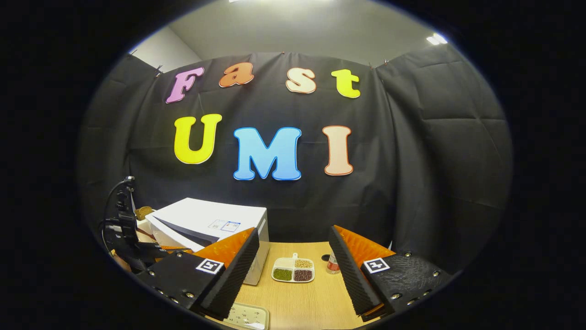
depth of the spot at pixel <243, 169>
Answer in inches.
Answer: about 28.1 inches
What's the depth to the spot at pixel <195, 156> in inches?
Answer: about 27.0 inches
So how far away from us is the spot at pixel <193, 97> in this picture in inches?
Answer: about 26.4 inches
